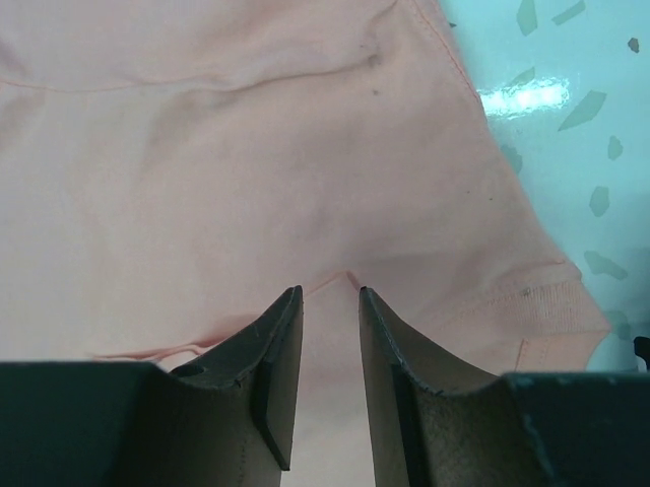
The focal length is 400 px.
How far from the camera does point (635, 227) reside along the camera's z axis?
15.4 cm

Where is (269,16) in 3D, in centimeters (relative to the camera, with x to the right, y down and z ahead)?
(-2.6, -9.4, 16.0)

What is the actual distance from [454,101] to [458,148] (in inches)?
0.71

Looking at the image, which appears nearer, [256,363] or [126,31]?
[256,363]

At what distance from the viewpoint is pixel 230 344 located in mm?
92

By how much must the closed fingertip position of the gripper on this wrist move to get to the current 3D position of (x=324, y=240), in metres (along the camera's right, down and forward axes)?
(-0.002, -0.022, 0.031)

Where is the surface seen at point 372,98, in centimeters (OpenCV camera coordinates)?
(1.6, -6.1, 16.1)

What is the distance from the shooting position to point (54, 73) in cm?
18.5

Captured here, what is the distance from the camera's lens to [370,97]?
161 mm

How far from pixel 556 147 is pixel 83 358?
261mm

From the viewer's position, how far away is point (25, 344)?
0.232m

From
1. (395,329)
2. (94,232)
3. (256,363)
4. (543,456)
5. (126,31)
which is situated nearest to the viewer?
(543,456)

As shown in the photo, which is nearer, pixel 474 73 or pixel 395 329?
pixel 395 329

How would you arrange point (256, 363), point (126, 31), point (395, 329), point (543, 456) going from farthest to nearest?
point (126, 31)
point (395, 329)
point (256, 363)
point (543, 456)

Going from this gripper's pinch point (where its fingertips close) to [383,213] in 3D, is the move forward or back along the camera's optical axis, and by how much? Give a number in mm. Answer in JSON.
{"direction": "forward", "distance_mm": 23}

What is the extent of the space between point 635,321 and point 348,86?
0.498 ft

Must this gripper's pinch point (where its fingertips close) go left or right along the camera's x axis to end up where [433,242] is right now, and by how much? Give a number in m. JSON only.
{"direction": "right", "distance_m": 0.044}

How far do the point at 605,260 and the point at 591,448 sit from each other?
0.518 feet

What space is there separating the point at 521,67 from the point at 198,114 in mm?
134

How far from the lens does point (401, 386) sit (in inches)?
2.49

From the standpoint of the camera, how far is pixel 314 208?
17.7cm

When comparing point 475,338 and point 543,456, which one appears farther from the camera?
point 475,338

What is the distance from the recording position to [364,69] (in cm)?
15.9

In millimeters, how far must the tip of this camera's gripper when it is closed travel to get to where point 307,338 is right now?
52

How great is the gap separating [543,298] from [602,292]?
23mm

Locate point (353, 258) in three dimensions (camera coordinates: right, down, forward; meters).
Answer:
(0.009, 0.004, 0.179)

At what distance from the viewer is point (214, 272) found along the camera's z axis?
7.68 inches
